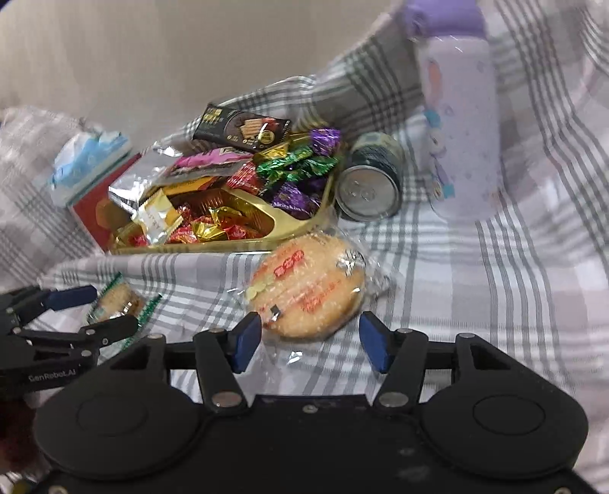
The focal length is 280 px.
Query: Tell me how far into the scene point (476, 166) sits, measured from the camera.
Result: around 18.6 cm
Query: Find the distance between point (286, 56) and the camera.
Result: around 30.1 cm
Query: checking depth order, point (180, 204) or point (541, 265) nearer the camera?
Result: point (541, 265)
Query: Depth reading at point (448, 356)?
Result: around 8.0 cm
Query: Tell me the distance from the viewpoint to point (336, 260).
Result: around 17.3 cm
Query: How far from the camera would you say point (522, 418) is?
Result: around 4.1 cm
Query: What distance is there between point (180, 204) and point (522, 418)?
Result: around 33.3 cm
